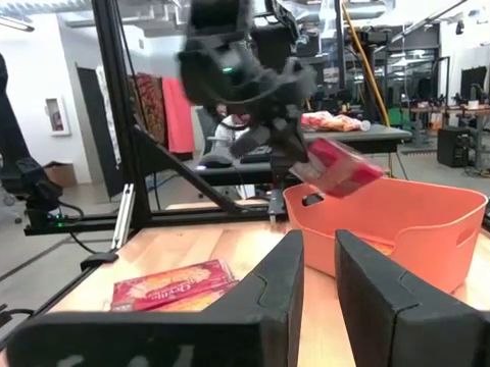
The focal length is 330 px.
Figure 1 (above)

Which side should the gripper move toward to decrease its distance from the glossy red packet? left
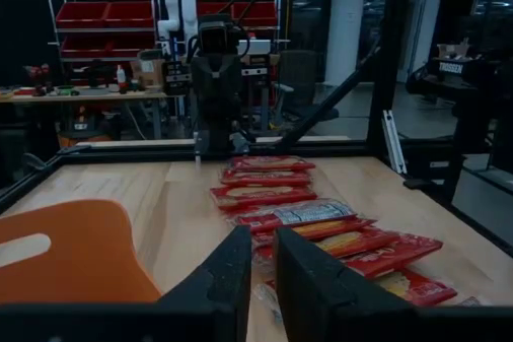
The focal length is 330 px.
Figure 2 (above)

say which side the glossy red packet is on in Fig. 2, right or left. right
